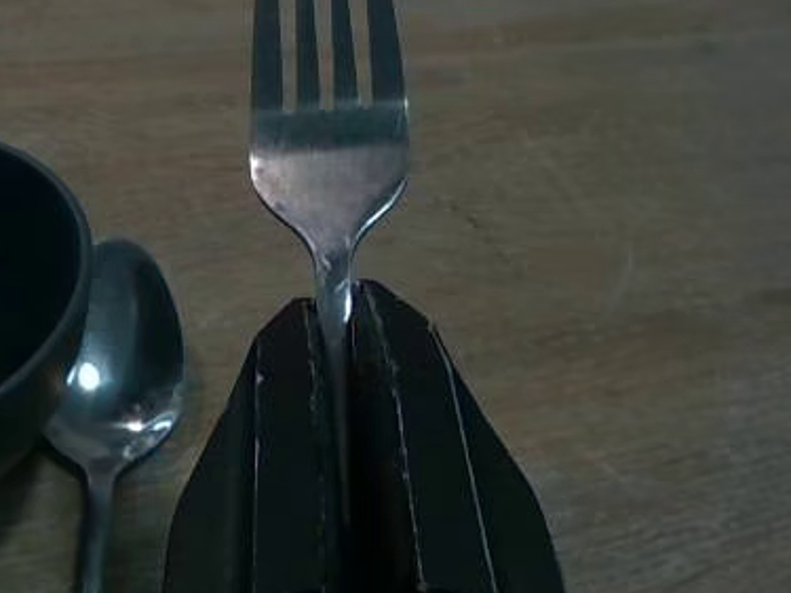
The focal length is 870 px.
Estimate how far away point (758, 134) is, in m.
0.362
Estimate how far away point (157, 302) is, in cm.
22.8
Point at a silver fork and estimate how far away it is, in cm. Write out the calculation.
Location: (325, 167)
Endpoints: (252, 175), (406, 175)
Size in the image = 406 − 252 = 154 px
Real size ≈ 2.1 cm
Distance = focal length × real size / size in the image = 870 × 2.1 / 154 = 11.9 cm
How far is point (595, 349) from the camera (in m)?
0.258
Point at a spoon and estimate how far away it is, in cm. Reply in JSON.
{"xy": [119, 410], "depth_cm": 20.9}
